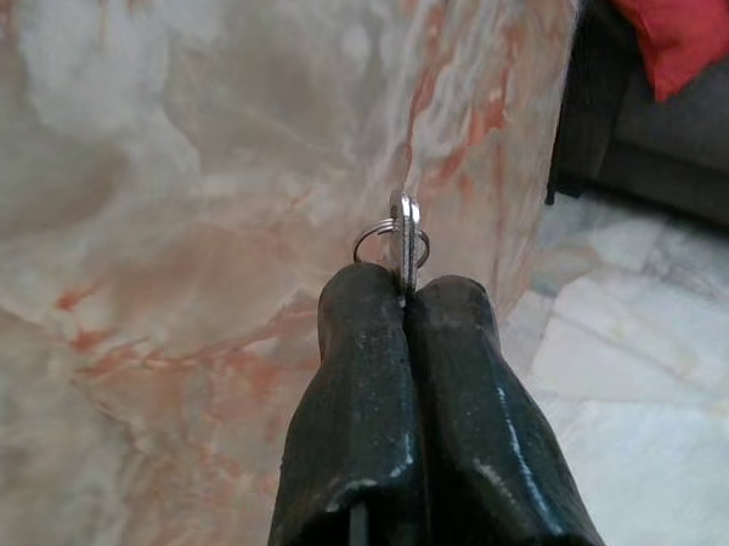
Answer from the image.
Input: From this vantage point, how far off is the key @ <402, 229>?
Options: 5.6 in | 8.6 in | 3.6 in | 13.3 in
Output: 3.6 in
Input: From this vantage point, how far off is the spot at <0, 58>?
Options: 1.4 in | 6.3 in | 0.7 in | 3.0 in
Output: 6.3 in
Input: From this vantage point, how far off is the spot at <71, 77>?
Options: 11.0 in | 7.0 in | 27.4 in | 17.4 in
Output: 7.0 in
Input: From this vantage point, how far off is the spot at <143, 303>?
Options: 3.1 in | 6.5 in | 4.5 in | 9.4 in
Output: 9.4 in
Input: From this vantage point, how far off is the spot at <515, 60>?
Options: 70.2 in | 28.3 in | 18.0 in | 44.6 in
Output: 18.0 in
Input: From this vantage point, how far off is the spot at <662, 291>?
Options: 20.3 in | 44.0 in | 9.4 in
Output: 44.0 in
